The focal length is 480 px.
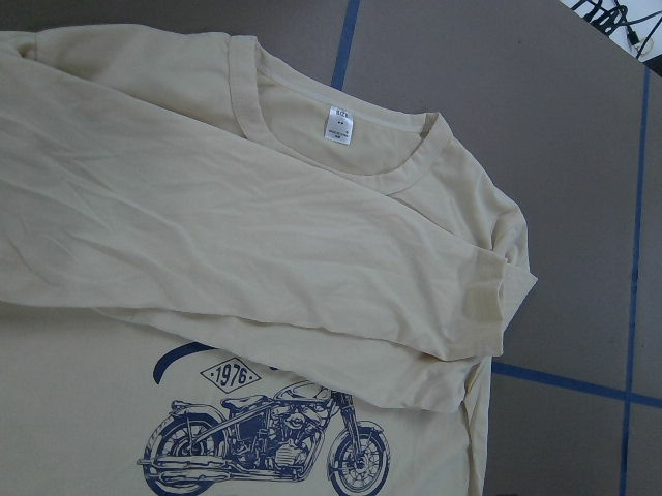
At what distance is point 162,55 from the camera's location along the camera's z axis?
0.312m

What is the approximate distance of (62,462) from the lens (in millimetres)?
262

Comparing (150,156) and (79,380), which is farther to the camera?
(150,156)

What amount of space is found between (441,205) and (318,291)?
14.1cm

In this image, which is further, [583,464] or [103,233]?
[583,464]

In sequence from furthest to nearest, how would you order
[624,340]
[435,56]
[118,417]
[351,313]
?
[624,340] > [435,56] > [351,313] > [118,417]

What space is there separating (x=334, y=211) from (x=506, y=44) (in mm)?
271

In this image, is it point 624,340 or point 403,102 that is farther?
point 624,340

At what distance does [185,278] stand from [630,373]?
0.475m

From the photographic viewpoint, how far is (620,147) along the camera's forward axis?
1.804 feet

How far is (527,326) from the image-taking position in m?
0.447

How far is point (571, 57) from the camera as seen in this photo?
1.722 feet

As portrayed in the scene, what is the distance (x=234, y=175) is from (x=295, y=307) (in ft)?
0.327

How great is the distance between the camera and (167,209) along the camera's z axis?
11.88 inches

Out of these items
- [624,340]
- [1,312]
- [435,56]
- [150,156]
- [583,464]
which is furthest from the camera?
[624,340]

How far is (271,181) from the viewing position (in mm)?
338

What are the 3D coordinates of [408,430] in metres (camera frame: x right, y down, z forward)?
(0.059, 0.138, 0.370)

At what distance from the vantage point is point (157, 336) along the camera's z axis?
0.293 metres

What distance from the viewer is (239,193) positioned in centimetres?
32.6

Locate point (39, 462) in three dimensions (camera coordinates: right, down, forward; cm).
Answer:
(-15.7, 11.4, 25.7)

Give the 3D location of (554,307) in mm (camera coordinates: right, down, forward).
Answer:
(217, 55, 468)

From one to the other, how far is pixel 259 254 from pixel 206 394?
9.5cm

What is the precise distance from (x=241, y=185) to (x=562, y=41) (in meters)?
0.408
